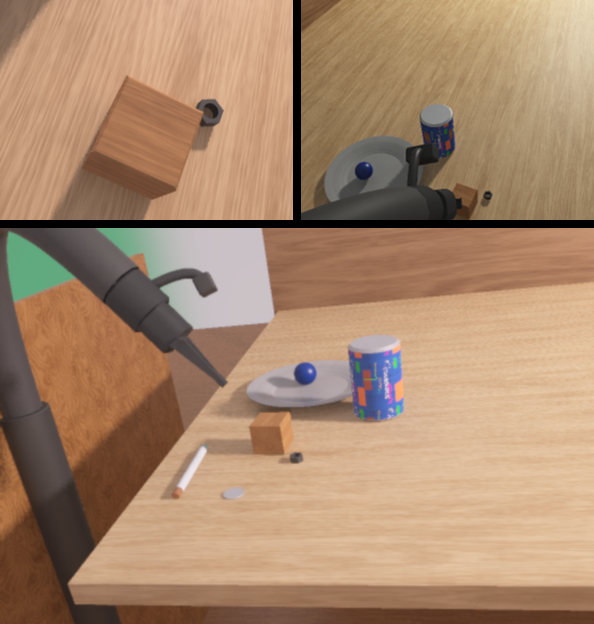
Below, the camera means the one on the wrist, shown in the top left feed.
The spot at column 252, row 156 is at a depth of twenty-four centimetres.
The estimated depth of the cube at column 144, row 140 from the camera is eighteen centimetres.
The picture puts the nut at column 215, row 111 at a depth of twenty-four centimetres.
The z-distance from the camera to the spot at column 38, row 33 is twenty-three centimetres.
Looking at the spot at column 85, row 95 and the spot at column 213, row 5, what sits nearer the lens is the spot at column 85, row 95.
In camera coordinates, the spot at column 102, row 155 has a depth of seventeen centimetres.
The segment joining the cube at column 144, row 140 and the spot at column 55, row 83 has a length of eight centimetres.
